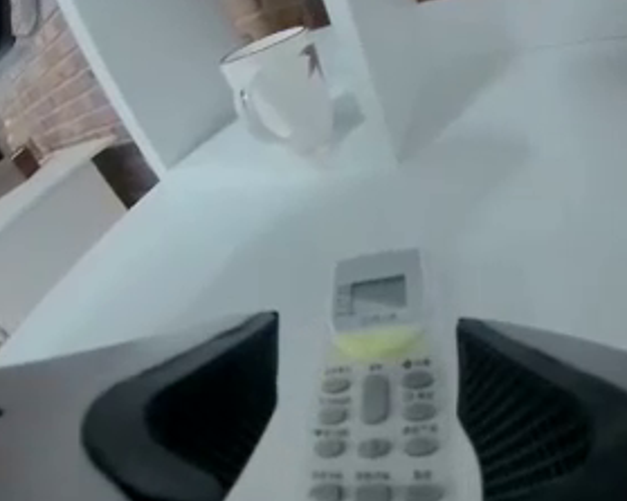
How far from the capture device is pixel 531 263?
0.150m

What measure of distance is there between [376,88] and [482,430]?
0.658 feet

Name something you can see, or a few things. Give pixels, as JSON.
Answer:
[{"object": "remote", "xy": [374, 423]}]

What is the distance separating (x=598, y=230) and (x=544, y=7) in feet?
1.010

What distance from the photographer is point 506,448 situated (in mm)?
73

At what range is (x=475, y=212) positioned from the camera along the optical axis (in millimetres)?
185

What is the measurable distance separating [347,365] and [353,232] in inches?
3.37

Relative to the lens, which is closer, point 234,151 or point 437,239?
point 437,239

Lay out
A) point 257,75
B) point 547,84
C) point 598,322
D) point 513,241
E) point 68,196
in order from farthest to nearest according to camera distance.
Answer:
1. point 68,196
2. point 547,84
3. point 257,75
4. point 513,241
5. point 598,322

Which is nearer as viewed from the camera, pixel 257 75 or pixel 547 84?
pixel 257 75

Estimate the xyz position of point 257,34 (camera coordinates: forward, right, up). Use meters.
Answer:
(0.523, -0.112, 0.375)

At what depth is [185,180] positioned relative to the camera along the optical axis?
355mm

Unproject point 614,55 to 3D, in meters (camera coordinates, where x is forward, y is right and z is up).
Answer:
(0.225, 0.309, 0.183)

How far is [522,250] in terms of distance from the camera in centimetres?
15.6

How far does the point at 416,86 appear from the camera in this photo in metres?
0.302

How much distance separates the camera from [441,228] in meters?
0.189

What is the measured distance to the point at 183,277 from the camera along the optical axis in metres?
0.250

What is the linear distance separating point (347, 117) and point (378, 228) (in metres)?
0.164
